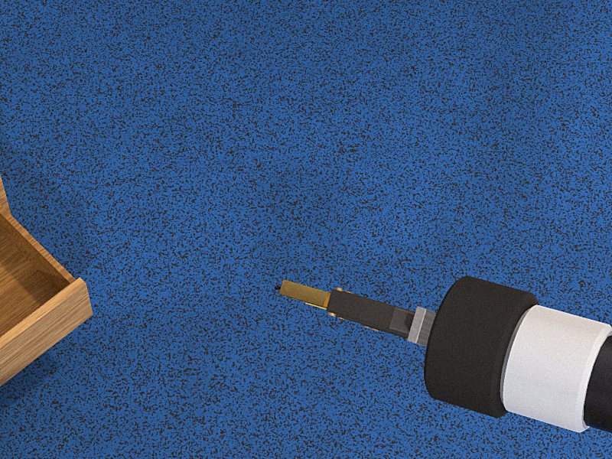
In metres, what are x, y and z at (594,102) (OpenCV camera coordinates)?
(0.417, -0.185, 2.189)

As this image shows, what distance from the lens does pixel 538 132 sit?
2158 millimetres

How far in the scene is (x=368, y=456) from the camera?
1888 millimetres

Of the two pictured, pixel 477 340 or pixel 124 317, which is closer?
pixel 477 340

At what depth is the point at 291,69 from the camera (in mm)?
2211

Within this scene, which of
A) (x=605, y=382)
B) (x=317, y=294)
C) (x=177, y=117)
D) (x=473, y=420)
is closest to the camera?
(x=605, y=382)

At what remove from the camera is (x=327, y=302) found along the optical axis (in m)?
0.896

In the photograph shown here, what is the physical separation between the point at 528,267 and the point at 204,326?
1.454ft

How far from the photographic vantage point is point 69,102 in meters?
2.173

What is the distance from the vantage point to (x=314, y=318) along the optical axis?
6.534ft

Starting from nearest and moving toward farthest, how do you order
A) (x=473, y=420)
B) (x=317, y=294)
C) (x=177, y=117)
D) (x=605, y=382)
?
(x=605, y=382) < (x=317, y=294) < (x=473, y=420) < (x=177, y=117)

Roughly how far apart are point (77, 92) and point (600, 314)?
804 millimetres

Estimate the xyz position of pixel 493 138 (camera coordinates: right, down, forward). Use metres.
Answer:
(0.268, -0.130, 2.152)

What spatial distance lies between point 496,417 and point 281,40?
142.7 cm

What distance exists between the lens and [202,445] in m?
1.893

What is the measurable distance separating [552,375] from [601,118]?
138.7 cm

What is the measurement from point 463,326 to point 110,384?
1.141 meters

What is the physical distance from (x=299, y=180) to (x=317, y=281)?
16.5 cm

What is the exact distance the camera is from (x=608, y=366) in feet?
2.736

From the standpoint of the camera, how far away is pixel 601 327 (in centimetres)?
85.0

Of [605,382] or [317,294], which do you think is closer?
[605,382]

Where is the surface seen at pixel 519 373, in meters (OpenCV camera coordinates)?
(0.119, 0.081, 0.847)
